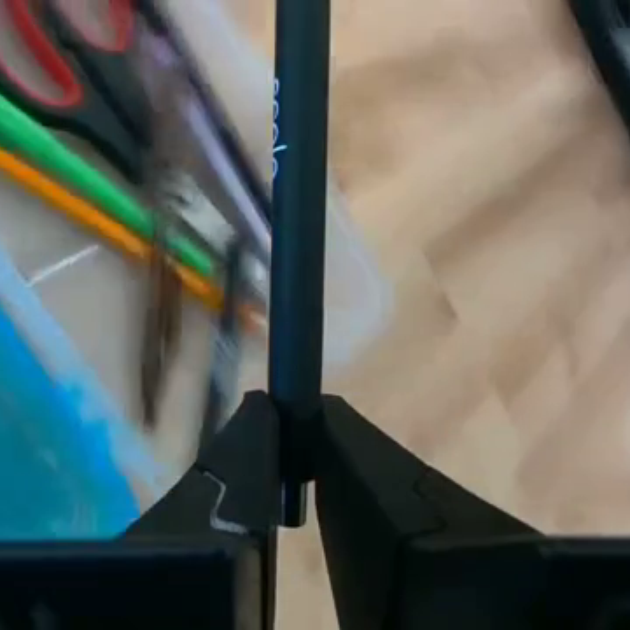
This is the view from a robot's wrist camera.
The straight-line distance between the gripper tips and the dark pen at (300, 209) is 4.0 centimetres.
